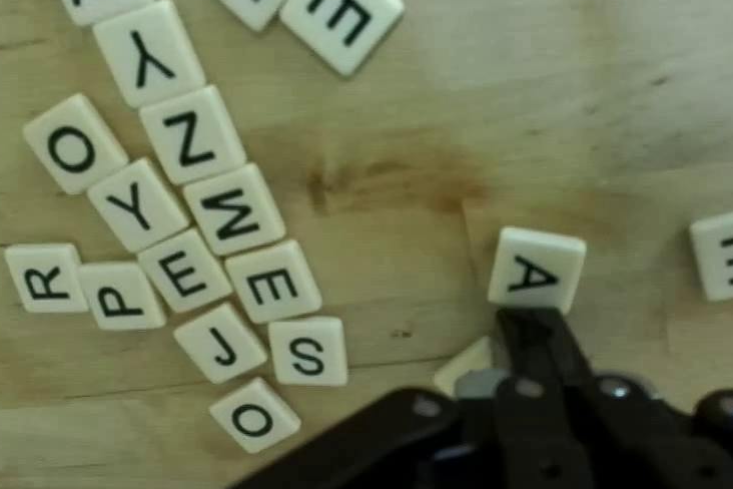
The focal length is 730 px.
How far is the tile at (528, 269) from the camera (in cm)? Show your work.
Real span ≈ 2.0 cm
Endpoints: (492, 264), (578, 278)
Span in pixels = √((578 - 492)² + (278 - 264)²) = 87 px
Distance from the camera = focal length × real span / span in pixels = 730 × 2.0 / 87 = 16.8 cm
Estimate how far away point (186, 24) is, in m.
0.155
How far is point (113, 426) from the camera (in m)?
0.215
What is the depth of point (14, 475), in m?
0.234
